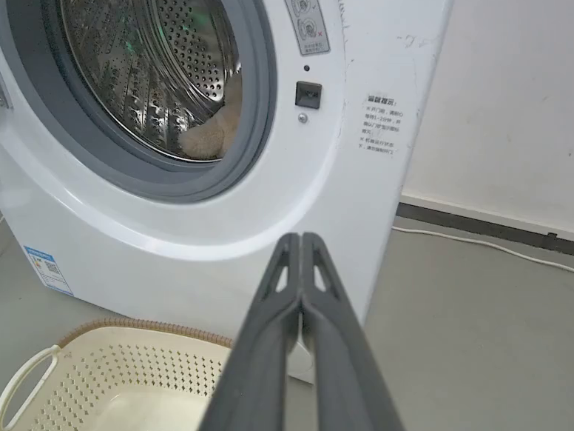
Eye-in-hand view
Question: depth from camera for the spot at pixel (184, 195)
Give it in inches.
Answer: Looking through the camera, the spot at pixel (184, 195) is about 18.3 in away.

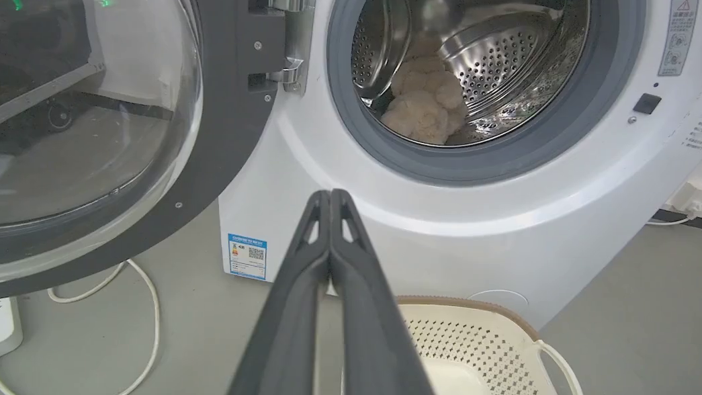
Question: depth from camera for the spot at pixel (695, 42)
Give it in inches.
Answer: Looking through the camera, the spot at pixel (695, 42) is about 13.5 in away.

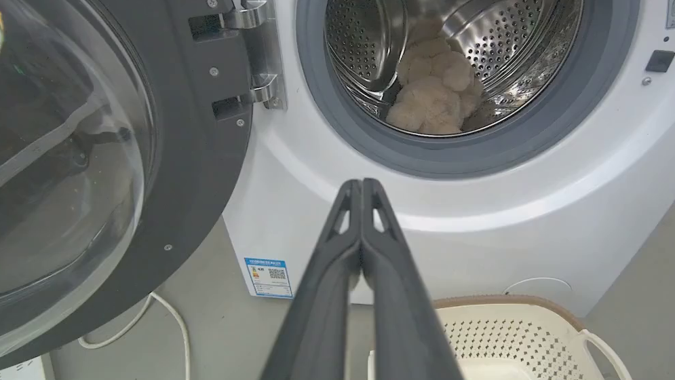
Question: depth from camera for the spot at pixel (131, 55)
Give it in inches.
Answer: Looking through the camera, the spot at pixel (131, 55) is about 10.8 in away.

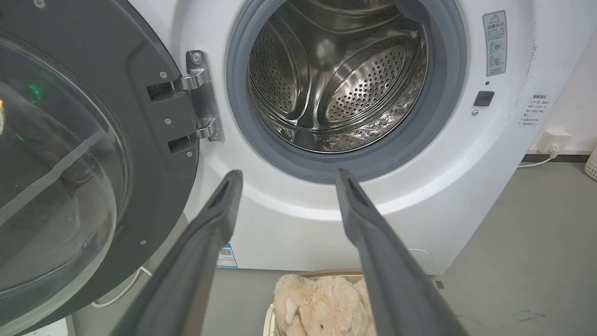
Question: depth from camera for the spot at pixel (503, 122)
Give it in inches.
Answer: Looking through the camera, the spot at pixel (503, 122) is about 13.1 in away.

